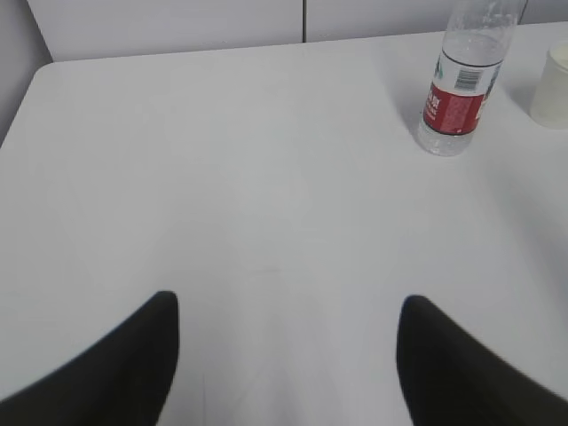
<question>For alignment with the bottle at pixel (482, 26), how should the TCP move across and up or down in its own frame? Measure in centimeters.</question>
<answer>17.5 cm right, then 7.5 cm up</answer>
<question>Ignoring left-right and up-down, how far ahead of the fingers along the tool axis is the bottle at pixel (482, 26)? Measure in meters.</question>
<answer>0.327 m</answer>
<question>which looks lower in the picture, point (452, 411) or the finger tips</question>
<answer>point (452, 411)</answer>
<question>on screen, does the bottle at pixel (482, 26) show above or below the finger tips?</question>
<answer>above</answer>
